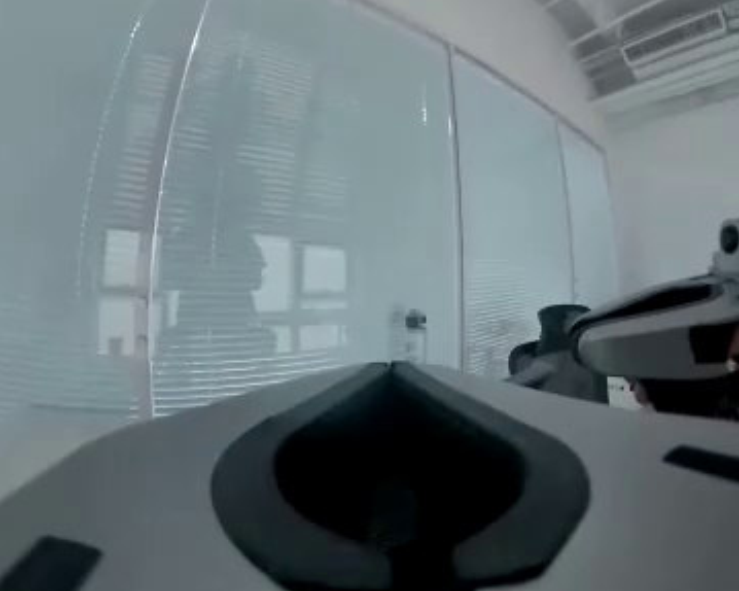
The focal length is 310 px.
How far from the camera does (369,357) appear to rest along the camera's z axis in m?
0.94

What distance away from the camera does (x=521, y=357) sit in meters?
1.12

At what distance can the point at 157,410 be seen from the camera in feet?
2.13

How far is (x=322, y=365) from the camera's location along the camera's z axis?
2.830ft
